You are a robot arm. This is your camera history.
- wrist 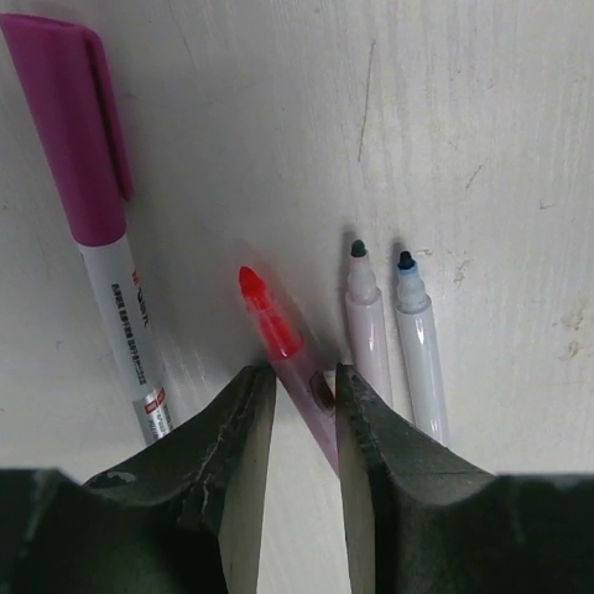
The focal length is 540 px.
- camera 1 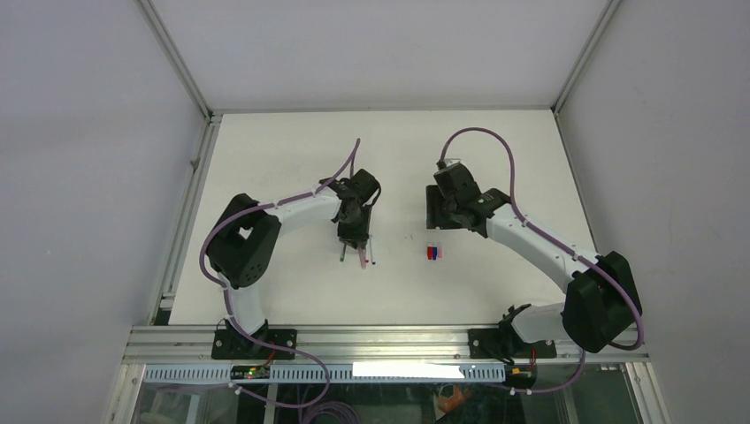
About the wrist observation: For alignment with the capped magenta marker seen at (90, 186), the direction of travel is left.
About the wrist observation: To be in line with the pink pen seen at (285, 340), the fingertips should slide 0.4 cm to the left.
